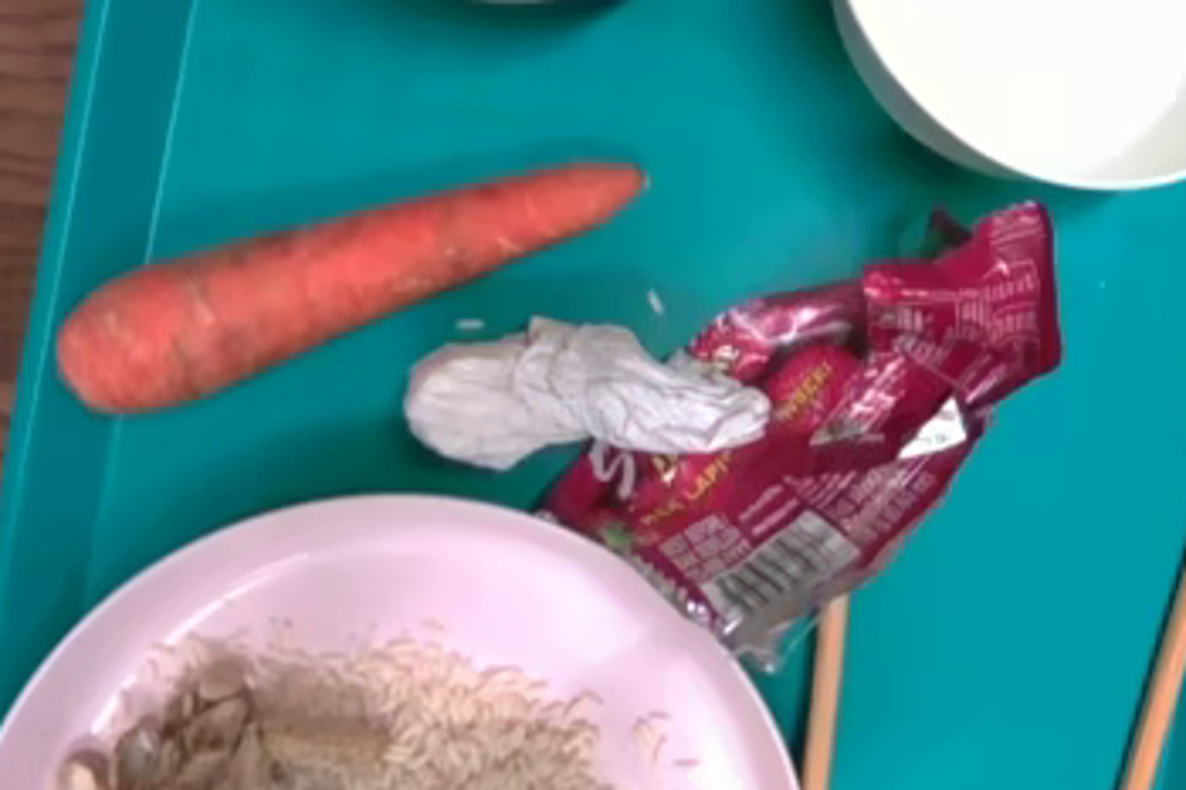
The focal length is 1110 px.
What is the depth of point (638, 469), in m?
0.249
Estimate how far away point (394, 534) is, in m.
0.242
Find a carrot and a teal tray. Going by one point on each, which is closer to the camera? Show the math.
Carrot: at (194, 320), depth ≈ 22.6 cm
Teal tray: at (303, 93), depth ≈ 25.1 cm
Compare the depths: 22.6 < 25.1
Answer: carrot
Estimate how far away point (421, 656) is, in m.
0.253
